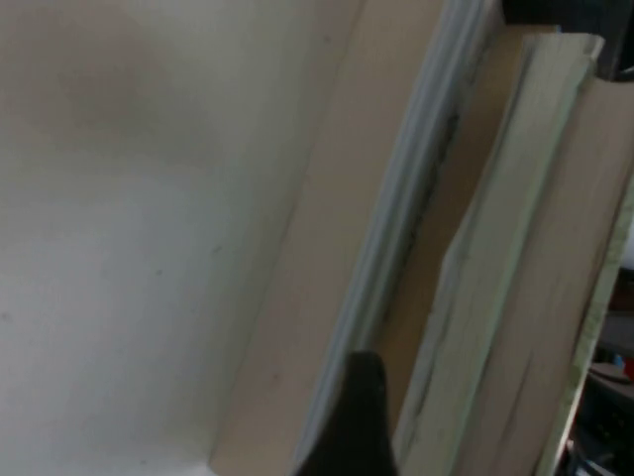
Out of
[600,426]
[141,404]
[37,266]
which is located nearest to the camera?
[37,266]

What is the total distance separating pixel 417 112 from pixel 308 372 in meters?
0.086

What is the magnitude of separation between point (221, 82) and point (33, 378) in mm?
96

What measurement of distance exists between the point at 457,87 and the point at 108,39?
10.9cm

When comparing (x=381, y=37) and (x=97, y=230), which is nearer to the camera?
(x=97, y=230)

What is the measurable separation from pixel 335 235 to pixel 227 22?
72 millimetres

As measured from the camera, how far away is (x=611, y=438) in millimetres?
388

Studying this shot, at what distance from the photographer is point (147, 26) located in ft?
0.495

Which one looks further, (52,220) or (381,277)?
(381,277)

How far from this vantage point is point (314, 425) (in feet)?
0.584

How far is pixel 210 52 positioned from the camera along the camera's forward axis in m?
0.172

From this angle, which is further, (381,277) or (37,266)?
(381,277)

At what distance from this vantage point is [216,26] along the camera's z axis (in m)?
0.172

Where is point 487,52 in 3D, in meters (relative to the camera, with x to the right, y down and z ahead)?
(0.059, -0.066, 0.205)

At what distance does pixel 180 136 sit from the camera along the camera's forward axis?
16.9 centimetres

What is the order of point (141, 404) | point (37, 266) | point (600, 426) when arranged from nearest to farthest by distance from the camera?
point (37, 266)
point (141, 404)
point (600, 426)

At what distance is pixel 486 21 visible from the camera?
0.201 m

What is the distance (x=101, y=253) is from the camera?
5.97 inches

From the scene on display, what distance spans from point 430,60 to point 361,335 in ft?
0.283

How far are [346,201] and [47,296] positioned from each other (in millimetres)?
92

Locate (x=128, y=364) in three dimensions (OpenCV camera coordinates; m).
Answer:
(-0.052, 0.033, 0.169)

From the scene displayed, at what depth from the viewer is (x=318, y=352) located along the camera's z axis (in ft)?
0.597

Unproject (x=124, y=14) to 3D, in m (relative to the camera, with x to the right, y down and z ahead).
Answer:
(-0.045, -0.056, 0.145)
